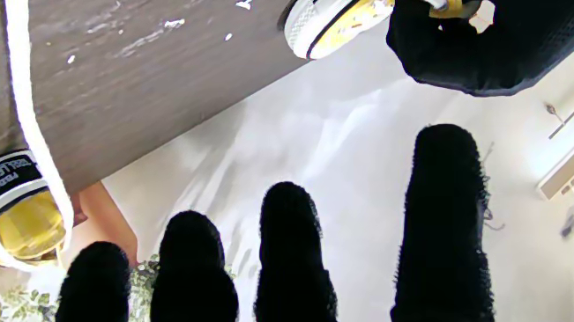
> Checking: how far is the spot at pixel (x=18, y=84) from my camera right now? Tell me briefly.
The spot at pixel (x=18, y=84) sits 21.8 cm from the camera.
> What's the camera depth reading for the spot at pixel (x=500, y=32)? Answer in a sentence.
From the lens, the spot at pixel (x=500, y=32) is about 28.6 cm away.
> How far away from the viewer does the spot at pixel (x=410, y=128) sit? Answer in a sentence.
The spot at pixel (x=410, y=128) lies at roughly 76.3 cm from the camera.
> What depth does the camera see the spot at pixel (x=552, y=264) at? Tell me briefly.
The spot at pixel (x=552, y=264) sits 79.8 cm from the camera.
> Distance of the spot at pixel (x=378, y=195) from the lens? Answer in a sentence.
The photo places the spot at pixel (x=378, y=195) at a depth of 71.5 cm.
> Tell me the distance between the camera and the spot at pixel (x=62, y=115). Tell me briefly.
The depth at the spot at pixel (x=62, y=115) is 29.4 cm.
